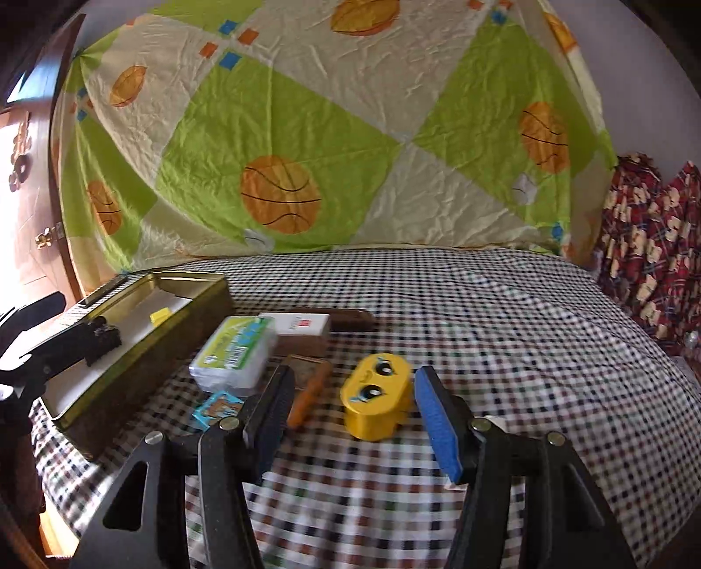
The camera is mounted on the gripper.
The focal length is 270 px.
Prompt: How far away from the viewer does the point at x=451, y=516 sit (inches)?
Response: 4.3

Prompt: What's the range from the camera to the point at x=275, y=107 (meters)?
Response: 0.377

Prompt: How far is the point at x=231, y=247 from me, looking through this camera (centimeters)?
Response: 53.7

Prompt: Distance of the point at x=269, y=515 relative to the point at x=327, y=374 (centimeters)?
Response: 12.1

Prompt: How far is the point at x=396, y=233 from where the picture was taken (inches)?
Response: 19.5

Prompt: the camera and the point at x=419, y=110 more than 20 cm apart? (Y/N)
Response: Y

